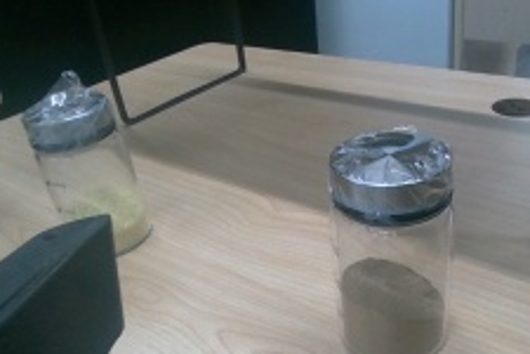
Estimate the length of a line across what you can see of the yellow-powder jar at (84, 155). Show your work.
Actual size ≈ 13.3 cm
Edges: (57, 82), (121, 254)
Size in the image = √((121 - 57)² + (254 - 82)²) = 184 px
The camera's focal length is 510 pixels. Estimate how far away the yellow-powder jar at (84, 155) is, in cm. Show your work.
Depth = focal length × actual size / size in the image = 510 × 13.3 / 184 = 36.9 cm
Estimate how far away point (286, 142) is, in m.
0.56
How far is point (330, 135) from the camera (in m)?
0.57
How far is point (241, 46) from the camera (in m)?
0.79
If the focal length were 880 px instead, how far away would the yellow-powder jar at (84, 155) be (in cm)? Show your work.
Depth = focal length × actual size / size in the image = 880 × 13.3 / 184 = 63.6 cm
